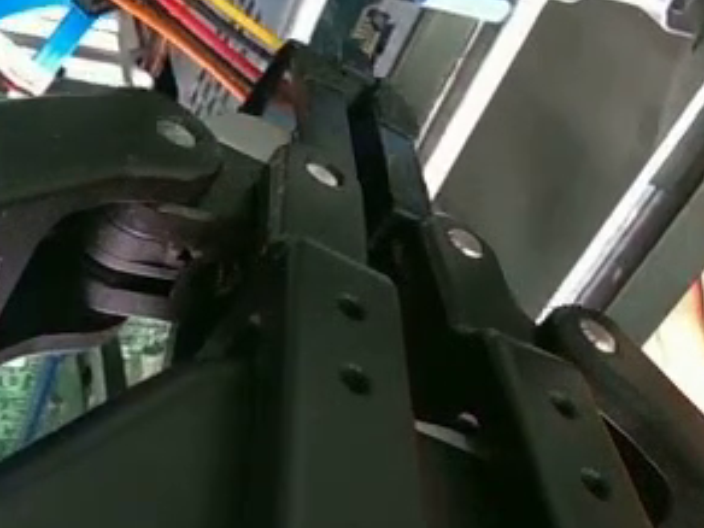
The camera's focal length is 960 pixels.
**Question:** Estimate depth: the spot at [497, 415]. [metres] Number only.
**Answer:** 0.095

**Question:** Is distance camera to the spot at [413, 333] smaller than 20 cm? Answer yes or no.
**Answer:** yes

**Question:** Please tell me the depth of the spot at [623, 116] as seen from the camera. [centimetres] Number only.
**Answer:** 22.5

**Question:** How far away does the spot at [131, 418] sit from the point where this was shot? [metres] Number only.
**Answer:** 0.077

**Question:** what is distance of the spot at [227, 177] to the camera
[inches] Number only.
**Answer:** 4.6

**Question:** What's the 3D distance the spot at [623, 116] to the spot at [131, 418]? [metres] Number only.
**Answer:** 0.174

